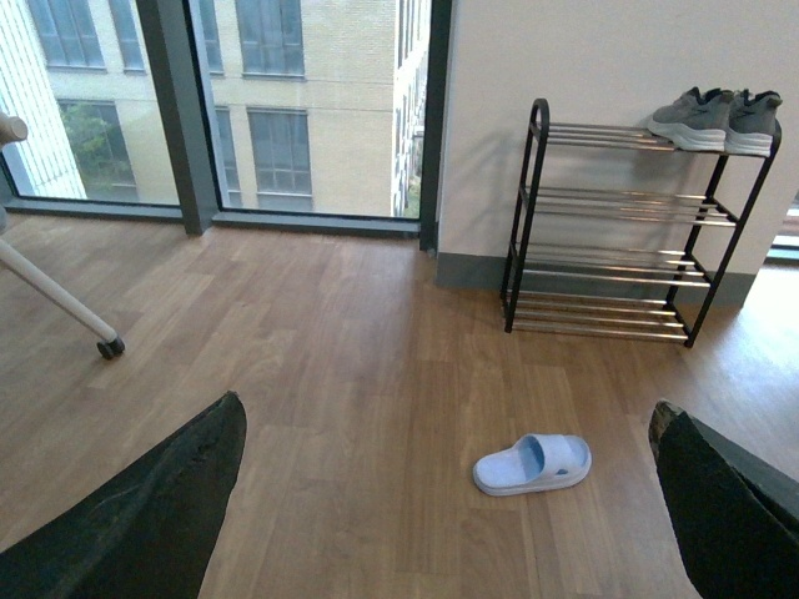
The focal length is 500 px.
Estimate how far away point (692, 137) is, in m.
0.956
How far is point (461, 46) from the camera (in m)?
1.062
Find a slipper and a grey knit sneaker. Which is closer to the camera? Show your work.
Slipper: at (544, 462), depth: about 82.0 cm
Grey knit sneaker: at (694, 121), depth: about 95.2 cm
Comparison: 82.0 < 95.2
Closer: slipper
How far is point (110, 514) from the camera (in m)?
0.066
